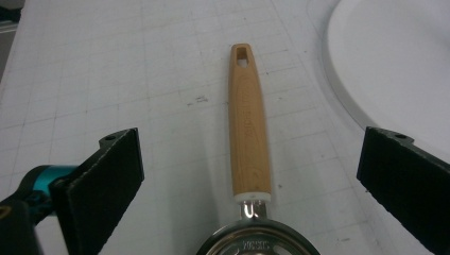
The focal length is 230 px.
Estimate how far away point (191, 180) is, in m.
0.147
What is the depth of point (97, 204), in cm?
6.2
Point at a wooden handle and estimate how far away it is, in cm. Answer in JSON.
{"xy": [251, 169], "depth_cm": 12.8}
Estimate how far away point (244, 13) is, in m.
0.216
